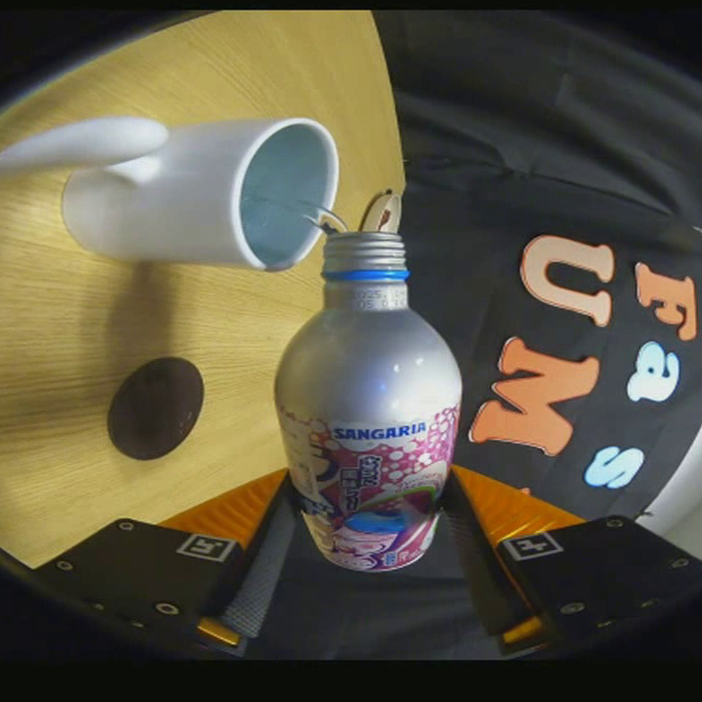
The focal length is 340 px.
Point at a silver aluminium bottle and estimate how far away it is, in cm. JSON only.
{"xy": [369, 399], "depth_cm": 9.8}
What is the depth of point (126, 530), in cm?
6.5
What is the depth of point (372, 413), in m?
0.098
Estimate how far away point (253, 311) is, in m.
0.341
